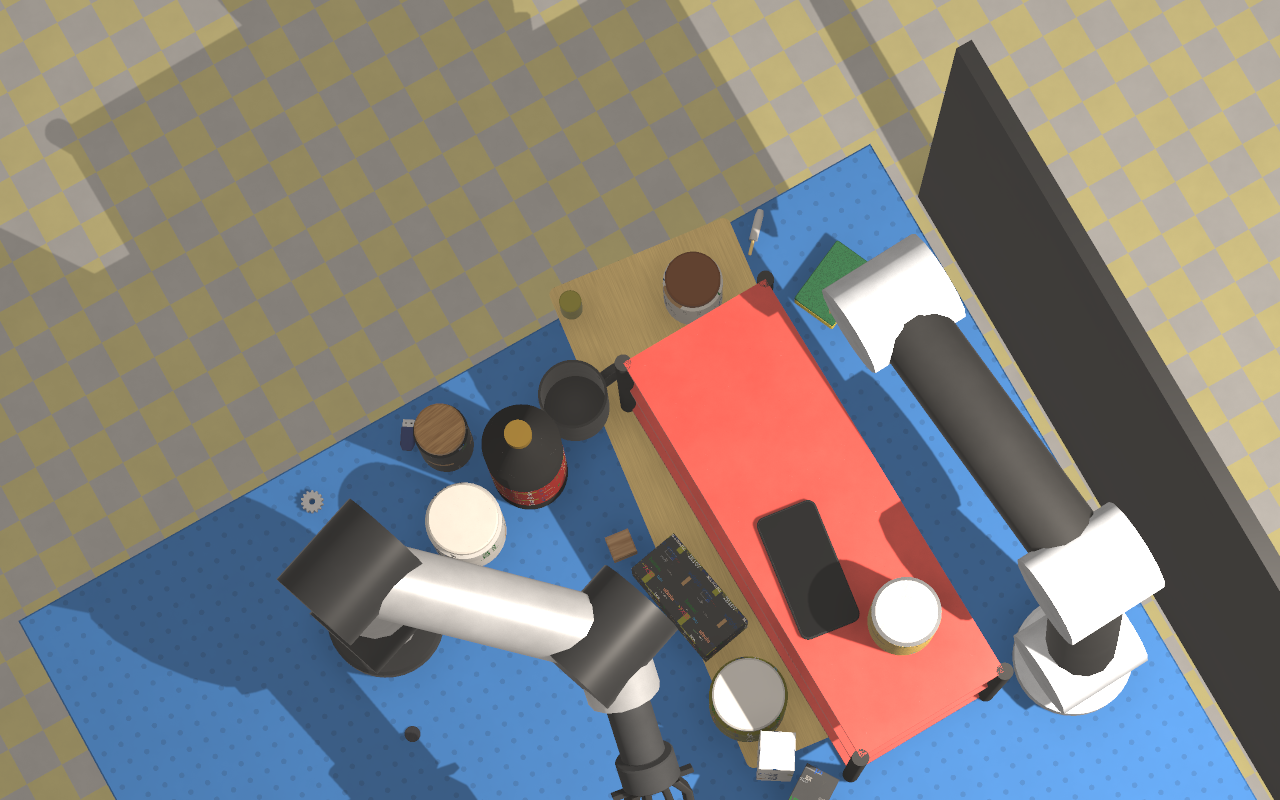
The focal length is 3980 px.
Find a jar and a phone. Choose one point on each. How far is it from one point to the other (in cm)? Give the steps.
Jar: pixel (747, 698), depth: about 443.6 cm
Phone: pixel (808, 569), depth: about 428.7 cm
Gap across the image: about 16.2 cm
Depth gap = 443.6 - 428.7 = 14.9 cm
Total distance = sqrt(gap across the image^2 + depth gap^2) = sqrt(16.2^2 + 14.9^2) = 22.0 cm
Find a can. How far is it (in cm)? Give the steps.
Location: (904, 616)
Opposite edges: (886, 651), (921, 581)
Span in the image = sqrt((921 - 886)^2 + (651 - 581)^2) = 78 px
Real span: about 8.3 cm
Depth = focal length * real span / span in the image = 3980 * 8.3 / 78 = 423.5 cm
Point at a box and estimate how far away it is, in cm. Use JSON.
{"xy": [776, 756], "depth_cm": 435.9}
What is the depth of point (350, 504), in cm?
402.8
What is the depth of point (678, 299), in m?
4.53
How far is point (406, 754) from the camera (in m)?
4.57
